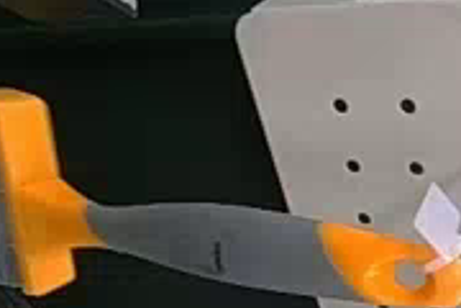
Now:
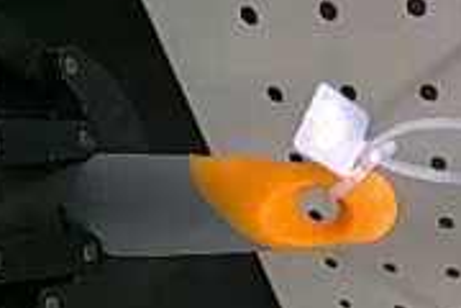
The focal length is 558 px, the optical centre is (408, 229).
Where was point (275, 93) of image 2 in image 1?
[353, 165]
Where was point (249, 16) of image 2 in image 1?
[340, 106]
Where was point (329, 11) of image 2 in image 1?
[408, 106]
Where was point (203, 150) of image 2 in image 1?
[282, 203]
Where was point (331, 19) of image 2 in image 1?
[410, 112]
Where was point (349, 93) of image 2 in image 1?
[417, 169]
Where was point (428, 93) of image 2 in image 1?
out of view
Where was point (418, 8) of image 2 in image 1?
out of view
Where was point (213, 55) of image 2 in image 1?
[306, 133]
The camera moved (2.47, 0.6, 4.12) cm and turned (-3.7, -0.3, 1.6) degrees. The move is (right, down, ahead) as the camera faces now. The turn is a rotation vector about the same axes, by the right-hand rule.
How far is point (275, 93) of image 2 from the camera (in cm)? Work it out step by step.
In image 1: (353, 165)
Lens distortion: small
With the camera's turn undone = (353, 165) rotated by (3.7, 0.3, -1.6) degrees = (353, 130)
Parallax in x = 353 - 275 = 78 px
Pixels from centre = 353 - 408 = -55 px
Depth = (focal length * move right - pixels from centre * move ahead) / parallax = (558 * 2.47 - (-55) * 4.12) / 78 = (1378.26 - (-226.6)) / 78 = 1604.86 / 78 = 20.6 cm
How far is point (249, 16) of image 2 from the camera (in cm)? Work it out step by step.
In image 1: (340, 106)
Lens distortion: small
With the camera's turn undone = (340, 106) rotated by (3.7, 0.3, -1.6) degrees = (338, 70)
Parallax in x = 338 - 249 = 89 px
Pixels from centre = 338 - 408 = -70 px
Depth = (focal length * move right - pixels from centre * move ahead) / parallax = (558 * 2.47 - (-70) * 4.12) / 89 = (1378.26 - (-288.4)) / 89 = 1666.66 / 89 = 18.7 cm
